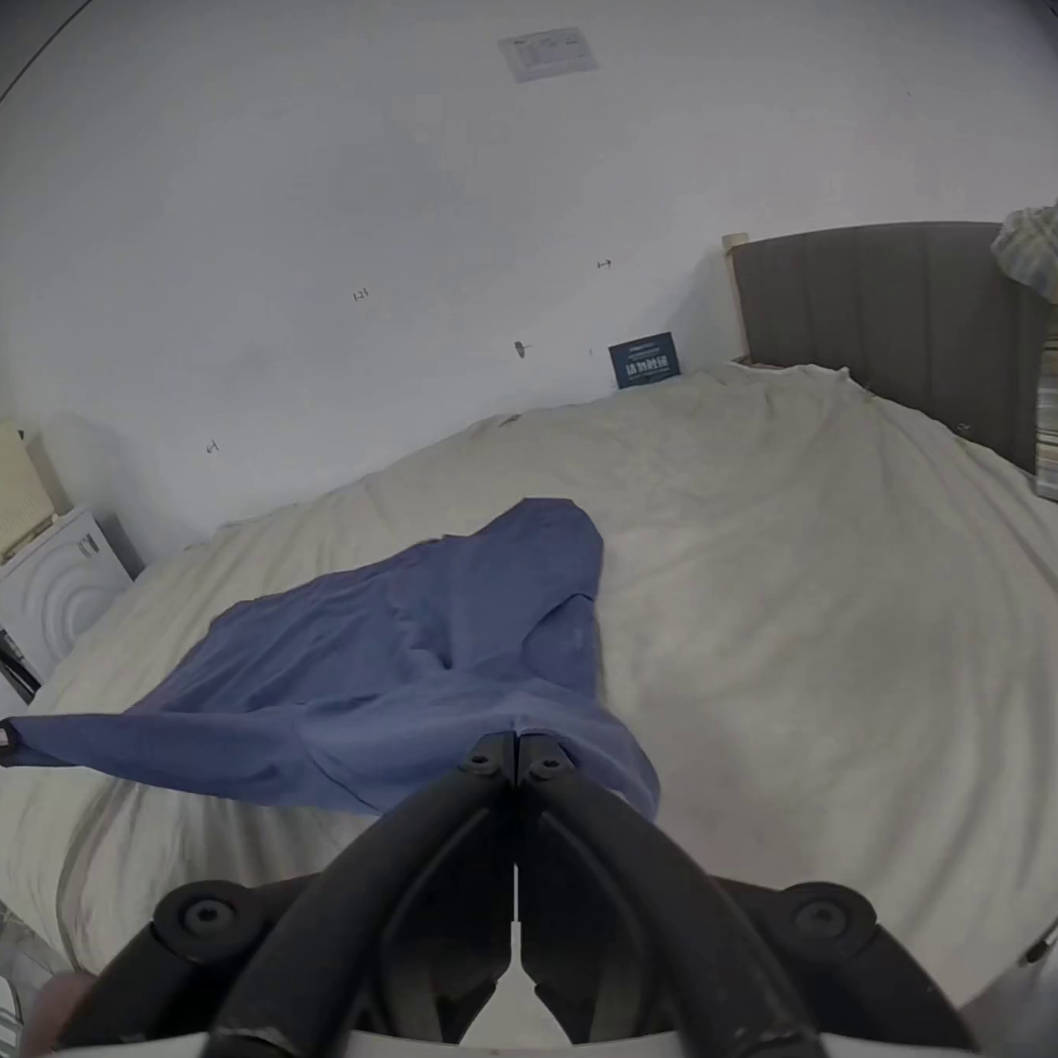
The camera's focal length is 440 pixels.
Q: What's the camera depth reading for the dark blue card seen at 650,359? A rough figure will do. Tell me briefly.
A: Somewhere near 1.07 m.
